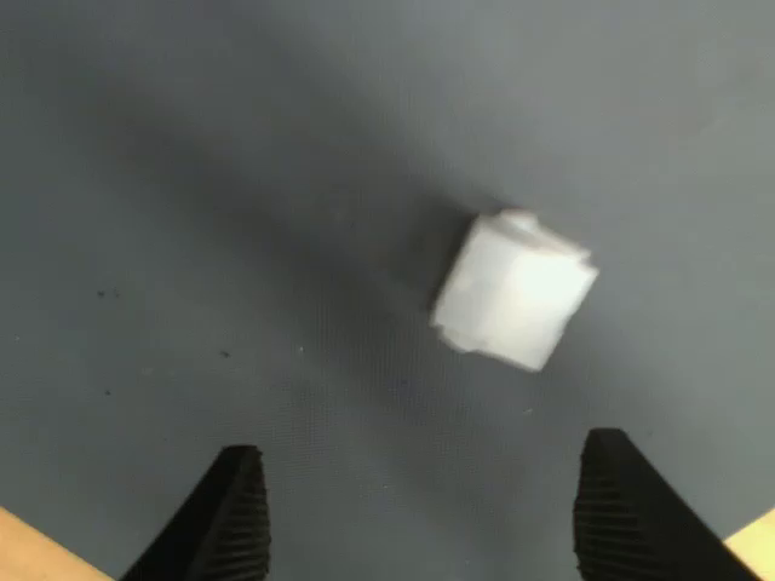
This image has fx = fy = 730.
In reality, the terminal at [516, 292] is 3 centimeters wide.
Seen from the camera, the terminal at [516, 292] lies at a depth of 15 centimeters.
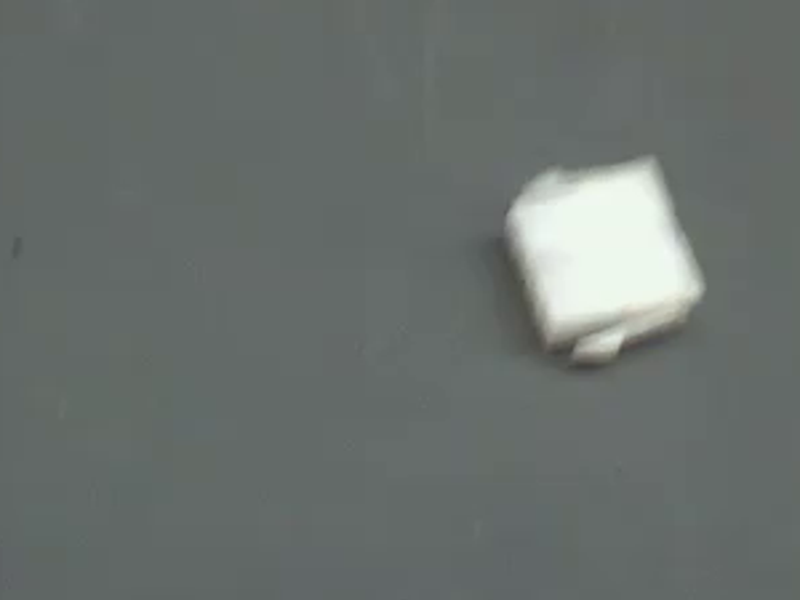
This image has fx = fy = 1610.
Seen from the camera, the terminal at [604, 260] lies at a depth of 26 centimeters.
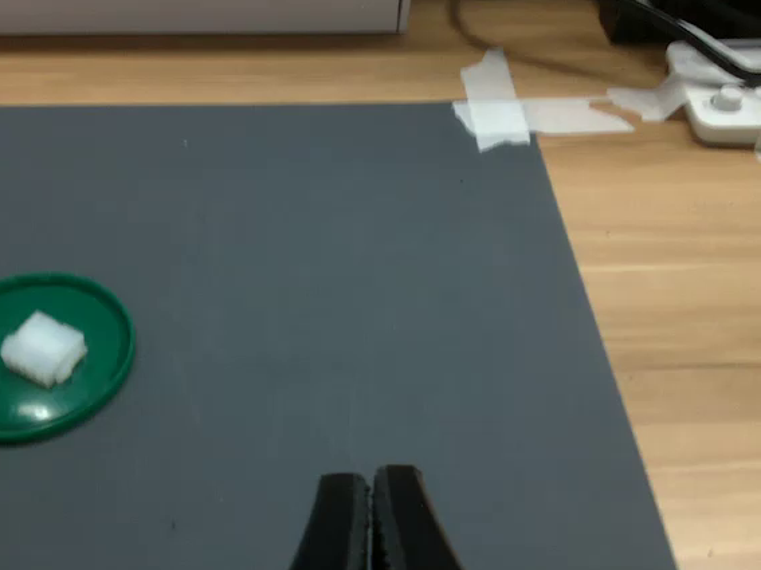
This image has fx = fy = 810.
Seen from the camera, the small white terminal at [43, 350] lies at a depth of 33 centimeters.
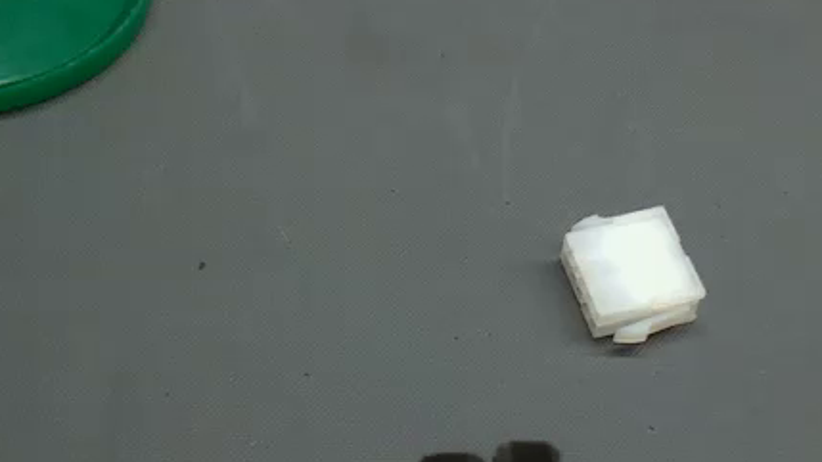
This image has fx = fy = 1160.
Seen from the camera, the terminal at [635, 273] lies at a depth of 25 centimeters.
